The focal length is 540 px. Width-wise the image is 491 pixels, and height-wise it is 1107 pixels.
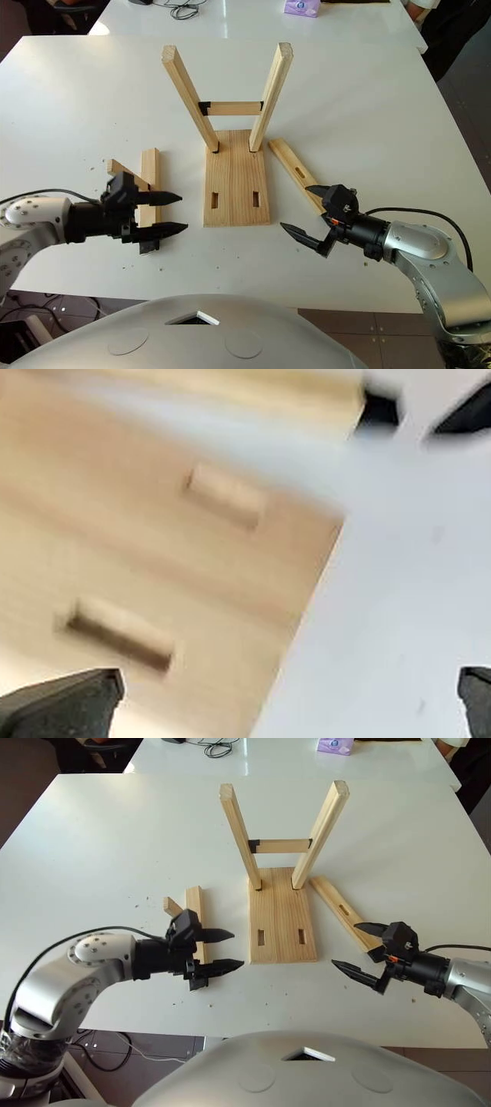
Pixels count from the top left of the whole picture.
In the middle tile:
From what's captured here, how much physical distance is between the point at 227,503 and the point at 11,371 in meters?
0.11

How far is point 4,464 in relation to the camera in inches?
8.44

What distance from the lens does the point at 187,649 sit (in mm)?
178

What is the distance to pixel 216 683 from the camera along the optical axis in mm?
171

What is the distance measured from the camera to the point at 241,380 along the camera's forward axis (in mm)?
308

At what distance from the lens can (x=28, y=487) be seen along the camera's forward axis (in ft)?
0.69

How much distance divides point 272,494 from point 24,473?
99 millimetres

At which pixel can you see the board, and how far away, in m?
(9, 522), 0.196 m

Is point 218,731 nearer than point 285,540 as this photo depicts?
Yes

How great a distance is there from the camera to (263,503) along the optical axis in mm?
239

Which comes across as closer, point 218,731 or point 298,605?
point 218,731

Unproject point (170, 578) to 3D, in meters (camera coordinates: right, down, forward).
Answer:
(-0.027, 0.009, 0.197)

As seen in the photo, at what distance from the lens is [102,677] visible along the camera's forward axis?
0.09 meters

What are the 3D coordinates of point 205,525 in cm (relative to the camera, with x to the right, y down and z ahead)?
(-1.6, -1.1, 22.1)

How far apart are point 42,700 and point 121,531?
0.448 ft

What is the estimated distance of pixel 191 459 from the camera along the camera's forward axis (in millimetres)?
246
